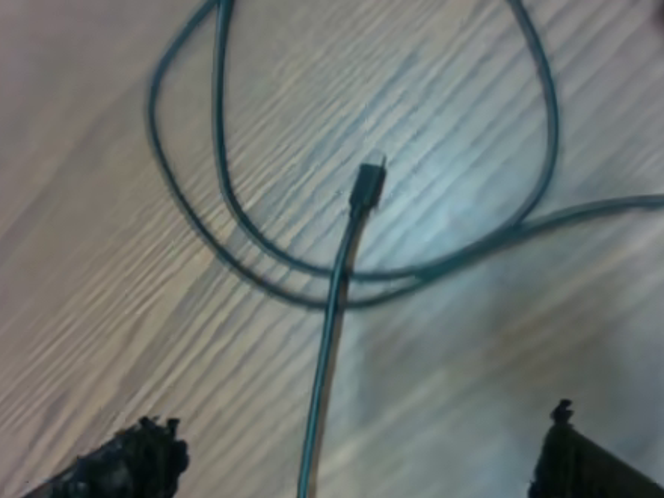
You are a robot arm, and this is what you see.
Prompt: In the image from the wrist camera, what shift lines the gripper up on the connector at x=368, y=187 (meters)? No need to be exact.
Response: right: 0.00 meters, then up: 0.01 meters

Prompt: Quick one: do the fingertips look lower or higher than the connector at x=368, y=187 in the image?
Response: lower

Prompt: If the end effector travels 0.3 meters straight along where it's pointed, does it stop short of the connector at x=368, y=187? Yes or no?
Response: no

